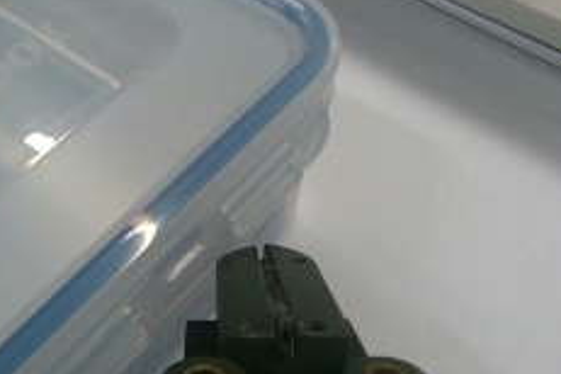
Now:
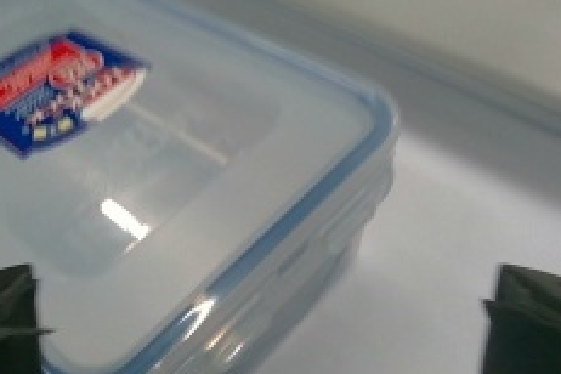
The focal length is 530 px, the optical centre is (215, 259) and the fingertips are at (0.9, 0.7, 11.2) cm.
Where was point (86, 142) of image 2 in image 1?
out of view
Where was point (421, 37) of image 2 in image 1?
out of view
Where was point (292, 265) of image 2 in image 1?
[180, 258]
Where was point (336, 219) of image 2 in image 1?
[246, 188]
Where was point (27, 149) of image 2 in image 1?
out of view
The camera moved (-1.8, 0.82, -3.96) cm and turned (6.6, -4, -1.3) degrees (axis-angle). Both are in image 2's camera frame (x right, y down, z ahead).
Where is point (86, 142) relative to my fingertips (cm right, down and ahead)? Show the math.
Match in image 1: out of view, so can't triangulate
Estimated depth ≈ 15.9 cm
Right of the camera = (x - centre x) · depth / focal length = (86 - 215) · 15.9 / 530 = -3.9 cm
Down from the camera = (y - centre y) · depth / focal length = (142 - 259) · 15.9 / 530 = -3.5 cm
Offset = (right, down, depth) - fingertips = (-3.9, -3.5, 15.9) - (0.9, 0.7, 11.2) = (-4.8, -4.2, 4.7) cm
Between the fingers? no
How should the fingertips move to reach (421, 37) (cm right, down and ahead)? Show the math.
Match in image 1: out of view, so can't triangulate
Estimated depth ≈ 25.1 cm
Right of the camera ≈ 9.9 cm
Down from the camera ≈ -10.6 cm
Offset = (right, down, depth) - fingertips = (9.9, -10.6, 25.1) - (0.9, 0.7, 11.2) = (9.0, -11.3, 13.9) cm
Between the fingers? no
